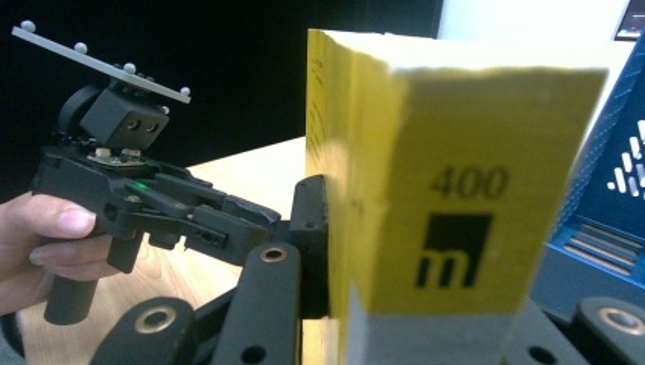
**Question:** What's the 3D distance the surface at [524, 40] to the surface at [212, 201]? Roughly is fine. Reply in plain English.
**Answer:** 180 centimetres

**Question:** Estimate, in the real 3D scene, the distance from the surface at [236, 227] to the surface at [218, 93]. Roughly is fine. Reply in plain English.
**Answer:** Estimated: 123 centimetres.

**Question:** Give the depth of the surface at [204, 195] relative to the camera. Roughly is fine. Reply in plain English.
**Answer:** Looks like 23 centimetres.

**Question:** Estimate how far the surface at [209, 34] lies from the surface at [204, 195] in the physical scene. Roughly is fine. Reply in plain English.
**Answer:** Best guess: 114 centimetres.

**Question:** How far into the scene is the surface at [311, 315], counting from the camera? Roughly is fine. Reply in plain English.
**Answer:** Maybe 9 centimetres.

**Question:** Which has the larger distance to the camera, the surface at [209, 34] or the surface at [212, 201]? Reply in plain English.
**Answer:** The surface at [209, 34] is deeper.

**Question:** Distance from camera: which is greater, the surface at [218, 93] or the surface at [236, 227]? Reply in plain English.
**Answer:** The surface at [218, 93] is deeper.

